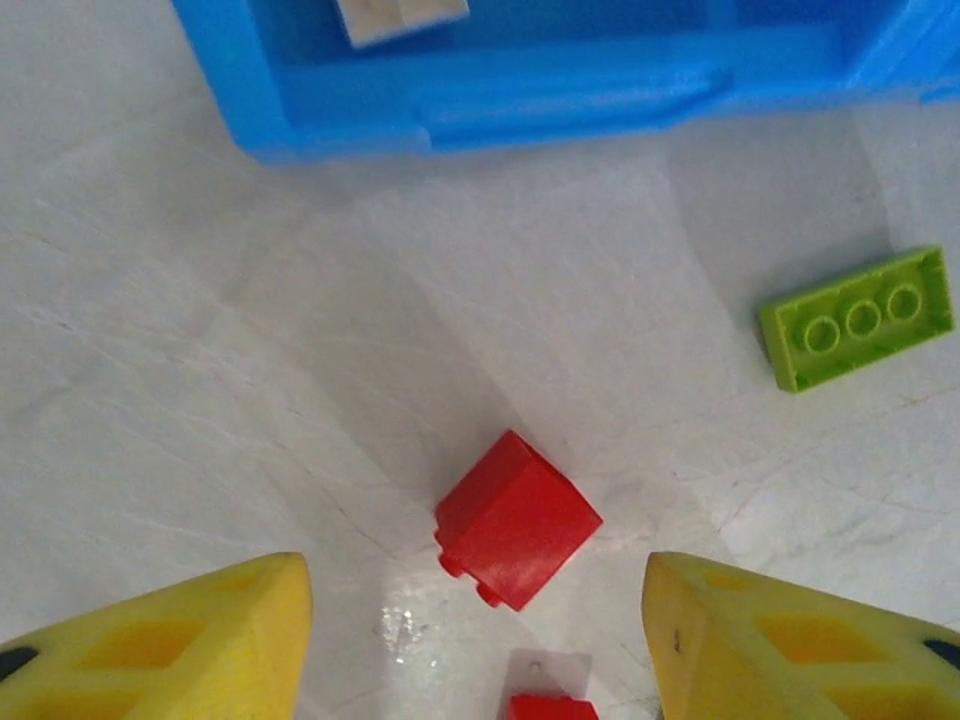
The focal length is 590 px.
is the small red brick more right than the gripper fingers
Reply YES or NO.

YES

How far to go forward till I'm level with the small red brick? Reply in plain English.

Roughly 6.6cm.

